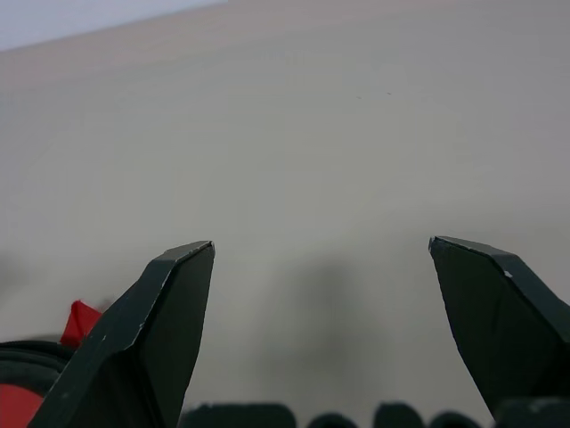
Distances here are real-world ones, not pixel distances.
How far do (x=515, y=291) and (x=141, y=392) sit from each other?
0.072 m

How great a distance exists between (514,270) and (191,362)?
0.072 m

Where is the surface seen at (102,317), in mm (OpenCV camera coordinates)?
(-32, 19, 63)

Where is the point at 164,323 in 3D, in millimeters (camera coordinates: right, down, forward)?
(-22, 21, 66)

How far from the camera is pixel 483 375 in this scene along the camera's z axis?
0.077 m

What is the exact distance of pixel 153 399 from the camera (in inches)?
2.44

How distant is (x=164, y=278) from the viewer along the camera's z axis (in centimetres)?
7.0

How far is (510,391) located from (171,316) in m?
0.069

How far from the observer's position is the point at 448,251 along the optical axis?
9.2 cm

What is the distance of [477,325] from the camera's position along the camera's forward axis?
0.259 ft

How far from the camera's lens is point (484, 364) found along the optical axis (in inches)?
3.01

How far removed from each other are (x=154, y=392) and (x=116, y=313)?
0.016 metres

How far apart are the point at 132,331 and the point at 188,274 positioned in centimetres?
2.1

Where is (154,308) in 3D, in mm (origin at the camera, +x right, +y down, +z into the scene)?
(-23, 17, 64)

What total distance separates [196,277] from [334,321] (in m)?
0.068

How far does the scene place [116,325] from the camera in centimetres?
6.1

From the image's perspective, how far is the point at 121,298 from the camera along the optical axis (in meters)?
0.066

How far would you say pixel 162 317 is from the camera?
0.065 meters
